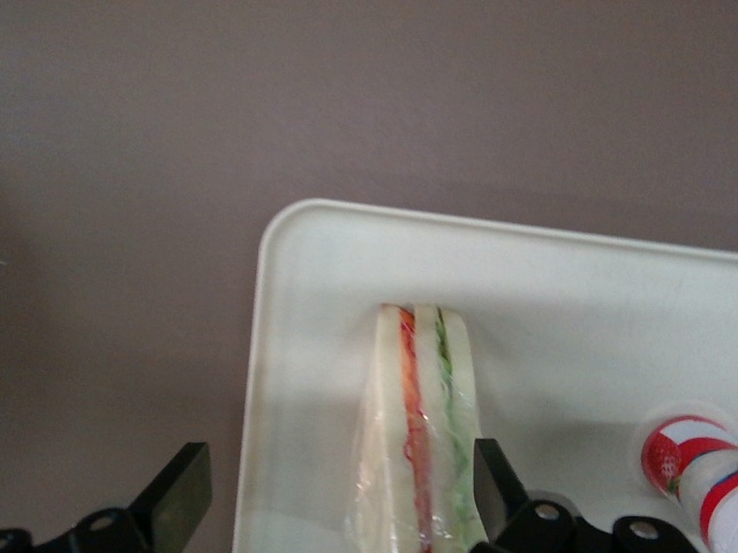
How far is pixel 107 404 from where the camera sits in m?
0.286

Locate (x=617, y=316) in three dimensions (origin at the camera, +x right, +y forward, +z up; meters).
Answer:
(0.135, 0.246, -0.018)

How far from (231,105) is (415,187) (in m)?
0.115

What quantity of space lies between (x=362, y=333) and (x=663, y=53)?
0.218m

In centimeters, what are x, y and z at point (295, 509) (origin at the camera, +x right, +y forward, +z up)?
(-4.8, 28.1, -14.3)

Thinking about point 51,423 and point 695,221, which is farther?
point 51,423

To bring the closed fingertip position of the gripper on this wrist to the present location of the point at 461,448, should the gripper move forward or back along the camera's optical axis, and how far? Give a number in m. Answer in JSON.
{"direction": "forward", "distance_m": 0.038}

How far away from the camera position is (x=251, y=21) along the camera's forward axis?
9.74 inches

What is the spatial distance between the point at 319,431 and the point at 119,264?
0.526ft

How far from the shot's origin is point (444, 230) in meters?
0.250

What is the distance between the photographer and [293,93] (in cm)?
25.0

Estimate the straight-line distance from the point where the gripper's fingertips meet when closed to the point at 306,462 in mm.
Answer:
130

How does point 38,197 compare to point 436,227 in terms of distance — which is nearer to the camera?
point 436,227

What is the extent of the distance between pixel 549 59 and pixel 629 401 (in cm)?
19.3

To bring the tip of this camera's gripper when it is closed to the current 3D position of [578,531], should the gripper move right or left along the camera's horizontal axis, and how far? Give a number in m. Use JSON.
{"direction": "right", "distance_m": 0.057}

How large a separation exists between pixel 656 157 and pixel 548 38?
0.085m

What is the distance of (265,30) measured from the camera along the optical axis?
247 mm

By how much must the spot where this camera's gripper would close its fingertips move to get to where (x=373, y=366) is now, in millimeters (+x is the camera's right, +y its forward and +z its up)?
(12, 88, 5)

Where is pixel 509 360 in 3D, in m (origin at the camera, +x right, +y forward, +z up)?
(0.078, 0.254, -0.044)

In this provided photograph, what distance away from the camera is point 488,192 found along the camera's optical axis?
247mm

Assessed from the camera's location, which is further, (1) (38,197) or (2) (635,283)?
(1) (38,197)

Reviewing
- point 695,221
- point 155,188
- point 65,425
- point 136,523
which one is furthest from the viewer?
point 65,425

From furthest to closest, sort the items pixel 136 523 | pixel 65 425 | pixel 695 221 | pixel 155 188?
pixel 65 425 → pixel 155 188 → pixel 695 221 → pixel 136 523

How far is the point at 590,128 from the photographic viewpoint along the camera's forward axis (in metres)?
0.237

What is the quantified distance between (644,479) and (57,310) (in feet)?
1.204

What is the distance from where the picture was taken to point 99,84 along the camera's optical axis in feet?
0.853

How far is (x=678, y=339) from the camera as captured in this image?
24.4 cm
